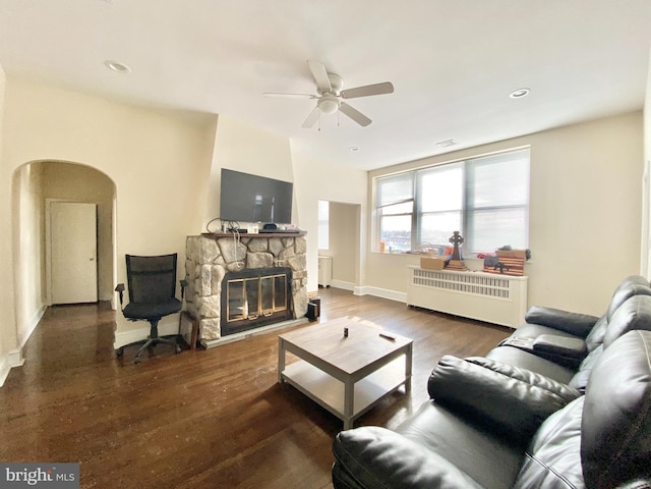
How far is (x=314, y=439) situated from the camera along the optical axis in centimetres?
172

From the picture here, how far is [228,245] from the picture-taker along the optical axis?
3.27 meters

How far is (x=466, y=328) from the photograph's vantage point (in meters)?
3.78

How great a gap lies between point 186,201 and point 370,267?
3.85 meters

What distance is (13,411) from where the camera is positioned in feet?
6.31

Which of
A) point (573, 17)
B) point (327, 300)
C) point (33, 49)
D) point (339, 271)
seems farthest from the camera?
point (339, 271)

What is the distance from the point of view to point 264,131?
3.74m

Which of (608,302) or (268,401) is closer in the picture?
(268,401)

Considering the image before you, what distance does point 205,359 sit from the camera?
280 centimetres

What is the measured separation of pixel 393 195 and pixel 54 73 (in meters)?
5.05

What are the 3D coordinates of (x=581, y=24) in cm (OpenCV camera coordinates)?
(173, -149, 181)

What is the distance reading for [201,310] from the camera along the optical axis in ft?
10.1

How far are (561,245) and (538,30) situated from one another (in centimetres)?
278

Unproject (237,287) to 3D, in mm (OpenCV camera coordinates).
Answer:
(-1145, 563, 3473)

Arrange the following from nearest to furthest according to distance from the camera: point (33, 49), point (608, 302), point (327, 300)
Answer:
1. point (33, 49)
2. point (608, 302)
3. point (327, 300)

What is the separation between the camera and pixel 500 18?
177 cm

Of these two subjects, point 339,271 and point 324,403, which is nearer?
point 324,403

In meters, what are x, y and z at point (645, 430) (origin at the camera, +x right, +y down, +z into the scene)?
(0.63, 0.37, 0.53)

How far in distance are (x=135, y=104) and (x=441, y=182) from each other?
15.2 ft

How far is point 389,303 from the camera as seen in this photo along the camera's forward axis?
16.9ft

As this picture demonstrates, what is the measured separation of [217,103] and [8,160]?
1.97 metres

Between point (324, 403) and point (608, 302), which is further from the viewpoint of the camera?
point (608, 302)

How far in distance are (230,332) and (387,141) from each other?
347cm
